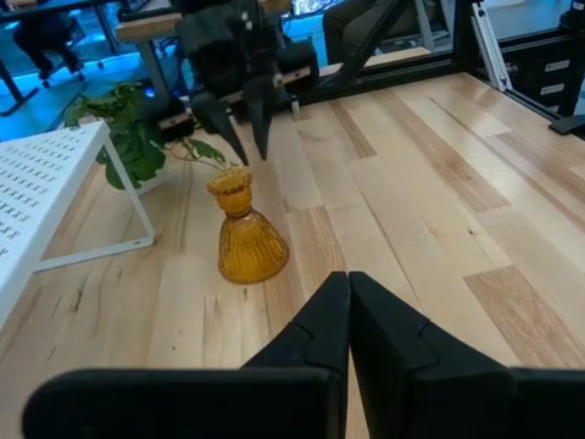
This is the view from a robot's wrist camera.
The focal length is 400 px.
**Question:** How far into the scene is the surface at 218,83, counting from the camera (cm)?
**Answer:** 39.0

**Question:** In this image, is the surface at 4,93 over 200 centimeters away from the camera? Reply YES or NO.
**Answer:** YES

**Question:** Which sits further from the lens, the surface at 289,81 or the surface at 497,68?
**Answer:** surface at 497,68

